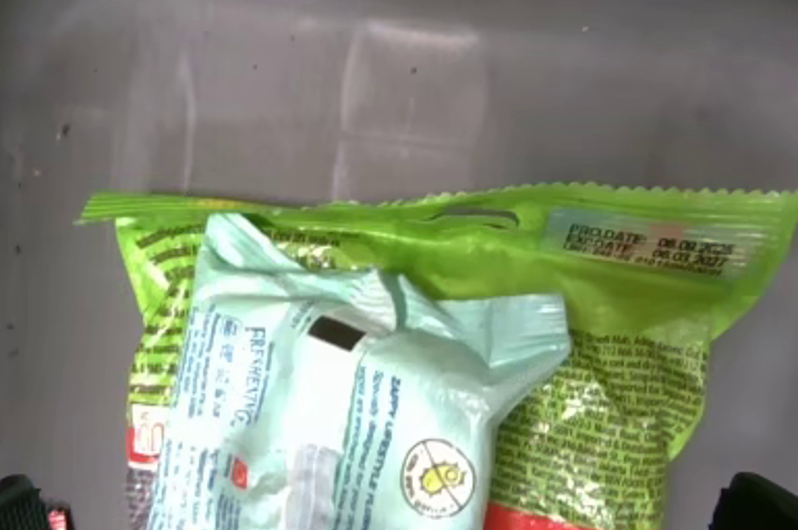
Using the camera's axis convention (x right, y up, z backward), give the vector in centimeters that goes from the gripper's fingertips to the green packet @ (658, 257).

(5.6, 3.7, -4.0)

